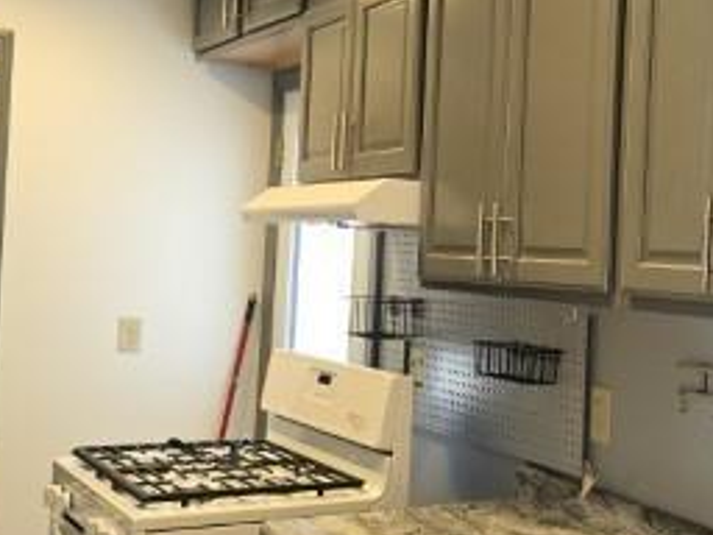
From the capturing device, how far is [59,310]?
4189 mm

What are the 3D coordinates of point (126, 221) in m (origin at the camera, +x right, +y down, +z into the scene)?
(-0.79, -0.17, 4.27)

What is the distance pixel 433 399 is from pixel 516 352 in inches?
17.4

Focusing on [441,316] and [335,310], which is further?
[335,310]

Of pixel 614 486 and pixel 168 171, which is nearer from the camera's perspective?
pixel 614 486

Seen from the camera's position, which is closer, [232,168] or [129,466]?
[129,466]

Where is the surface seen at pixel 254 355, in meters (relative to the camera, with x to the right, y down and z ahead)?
(-0.36, 0.32, 4.45)

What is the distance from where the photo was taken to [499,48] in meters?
2.26

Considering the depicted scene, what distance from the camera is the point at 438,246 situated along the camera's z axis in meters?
2.49

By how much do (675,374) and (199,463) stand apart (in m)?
1.32

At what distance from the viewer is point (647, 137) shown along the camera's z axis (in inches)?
71.8

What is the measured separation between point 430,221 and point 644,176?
77 cm

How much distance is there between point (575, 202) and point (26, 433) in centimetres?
267

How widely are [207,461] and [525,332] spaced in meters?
0.91

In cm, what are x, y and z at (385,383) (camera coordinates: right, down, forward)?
(8, 27, 283)

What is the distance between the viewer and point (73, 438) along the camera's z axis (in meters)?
4.21

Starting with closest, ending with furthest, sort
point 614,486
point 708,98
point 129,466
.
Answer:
point 708,98 → point 614,486 → point 129,466

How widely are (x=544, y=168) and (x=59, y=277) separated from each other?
247cm

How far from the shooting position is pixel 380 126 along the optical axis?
2766mm

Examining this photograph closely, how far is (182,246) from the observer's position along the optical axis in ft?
14.3

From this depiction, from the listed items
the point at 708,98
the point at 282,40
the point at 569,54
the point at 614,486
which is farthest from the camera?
the point at 282,40

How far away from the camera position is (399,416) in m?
2.81

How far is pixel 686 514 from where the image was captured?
2.22 meters
